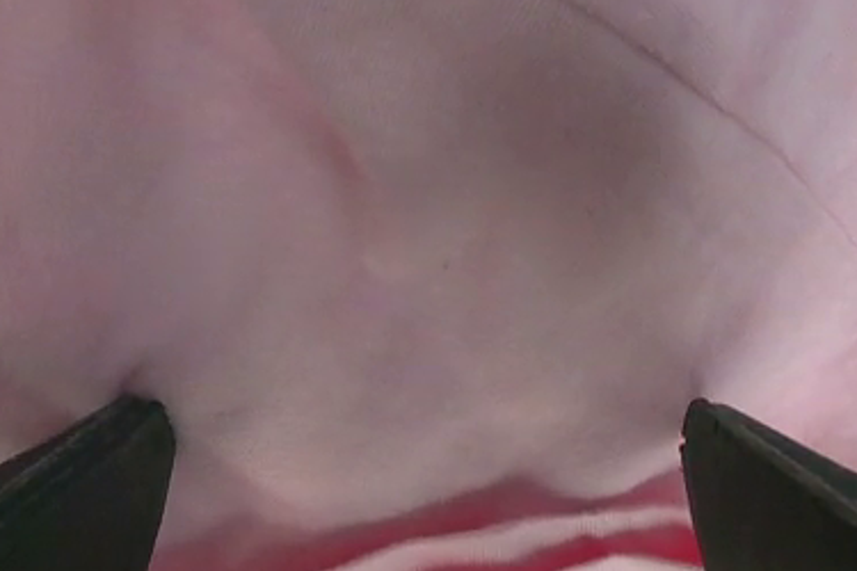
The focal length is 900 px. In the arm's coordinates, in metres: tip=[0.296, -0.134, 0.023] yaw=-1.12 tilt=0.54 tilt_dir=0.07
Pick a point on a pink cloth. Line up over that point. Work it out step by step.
Pink cloth: at (433, 122)
Going straight down, the gripper lands at: (416, 410)
Gap right in the image ≈ 0.004 m
Gap up in the image ≈ 0.048 m
Image right, in the arm's axes = (cos(yaw), sin(yaw)) = (cos(-1.12), sin(-1.12)) = (0.436, -0.900)
Image up, in the arm's axes = (-sin(yaw), cos(yaw)) = (0.900, 0.436)
Move = gap right × image right + gap up × image up = 0.004 × (0.436, -0.900) + 0.048 × (0.900, 0.436) = (0.045, 0.017) m
New position = tip + move = (0.296, -0.134) + (0.045, 0.017) = (0.341, -0.117) m
Distance to move = √(0.045² + 0.017²) = 0.048 m
Lined up already (within 0.02 m)? 0.048 ≥ 0.02, so no
